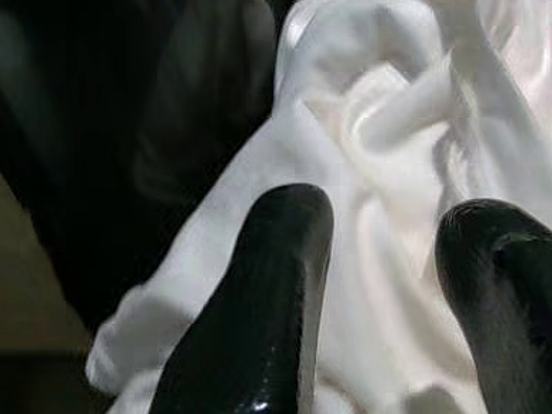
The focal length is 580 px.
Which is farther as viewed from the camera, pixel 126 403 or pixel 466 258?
pixel 126 403

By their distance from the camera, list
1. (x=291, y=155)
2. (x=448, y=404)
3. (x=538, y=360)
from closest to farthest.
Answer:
(x=538, y=360), (x=448, y=404), (x=291, y=155)

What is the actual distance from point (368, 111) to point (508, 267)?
0.450ft

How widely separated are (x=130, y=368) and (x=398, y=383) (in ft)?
0.378

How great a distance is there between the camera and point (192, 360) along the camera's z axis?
6.6cm

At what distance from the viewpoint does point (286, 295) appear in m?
0.070

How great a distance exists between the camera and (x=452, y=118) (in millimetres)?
186

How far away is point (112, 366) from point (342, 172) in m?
0.118

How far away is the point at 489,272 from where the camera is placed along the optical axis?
0.254 ft

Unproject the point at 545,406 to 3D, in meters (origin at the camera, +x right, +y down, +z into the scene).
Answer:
(0.030, 0.022, 0.063)

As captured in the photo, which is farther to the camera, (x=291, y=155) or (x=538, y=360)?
(x=291, y=155)

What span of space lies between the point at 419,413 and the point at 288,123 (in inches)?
4.03

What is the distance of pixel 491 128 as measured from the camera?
17.4 centimetres

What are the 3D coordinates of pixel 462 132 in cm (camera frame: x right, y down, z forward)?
(6.0, -2.4, 18.0)

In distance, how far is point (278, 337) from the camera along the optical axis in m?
0.065

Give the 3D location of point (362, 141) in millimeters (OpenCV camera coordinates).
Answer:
(29, -22, 193)

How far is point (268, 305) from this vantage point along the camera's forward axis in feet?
0.222

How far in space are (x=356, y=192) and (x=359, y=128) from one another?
3.6 centimetres

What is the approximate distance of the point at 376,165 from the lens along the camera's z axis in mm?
185

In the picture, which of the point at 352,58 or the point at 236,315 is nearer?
the point at 236,315

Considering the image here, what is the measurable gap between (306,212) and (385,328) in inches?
2.59

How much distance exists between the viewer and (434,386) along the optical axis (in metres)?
0.139

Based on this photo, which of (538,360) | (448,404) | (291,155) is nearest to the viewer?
(538,360)
